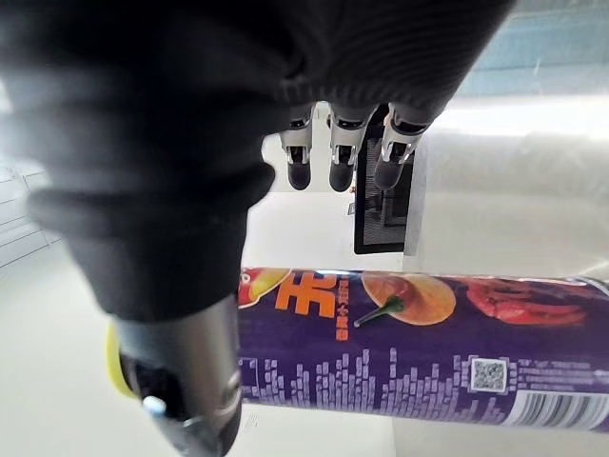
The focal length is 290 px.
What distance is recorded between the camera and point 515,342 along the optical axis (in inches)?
4.94

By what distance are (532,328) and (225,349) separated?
0.442 feet

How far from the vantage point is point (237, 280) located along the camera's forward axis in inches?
2.84

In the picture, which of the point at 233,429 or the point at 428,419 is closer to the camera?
the point at 233,429

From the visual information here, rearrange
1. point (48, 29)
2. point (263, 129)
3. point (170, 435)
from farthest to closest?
point (170, 435) → point (263, 129) → point (48, 29)

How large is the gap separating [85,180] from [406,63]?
0.222 feet

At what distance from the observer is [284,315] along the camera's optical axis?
0.135 m

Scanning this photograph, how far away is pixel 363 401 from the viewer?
13.2cm

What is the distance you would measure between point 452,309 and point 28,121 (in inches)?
6.08

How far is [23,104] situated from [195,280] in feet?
0.134

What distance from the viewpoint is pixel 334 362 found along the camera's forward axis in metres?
0.128

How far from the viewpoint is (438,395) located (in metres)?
0.126

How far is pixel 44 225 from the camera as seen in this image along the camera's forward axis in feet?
0.176

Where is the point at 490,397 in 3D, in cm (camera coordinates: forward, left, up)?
(12.4, -8.4, -6.8)

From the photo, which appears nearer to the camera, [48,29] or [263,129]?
[48,29]

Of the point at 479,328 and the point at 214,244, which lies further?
the point at 479,328

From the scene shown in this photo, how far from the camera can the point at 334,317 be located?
0.134 metres

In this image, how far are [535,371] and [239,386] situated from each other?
125 mm

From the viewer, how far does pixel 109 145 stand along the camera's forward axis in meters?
0.046

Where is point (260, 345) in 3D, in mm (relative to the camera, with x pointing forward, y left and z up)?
(132, 17, -48)

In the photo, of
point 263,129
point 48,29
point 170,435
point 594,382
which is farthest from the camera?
point 594,382

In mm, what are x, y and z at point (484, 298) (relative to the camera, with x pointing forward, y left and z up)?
(138, -90, -28)

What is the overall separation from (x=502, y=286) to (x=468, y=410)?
2.40 inches
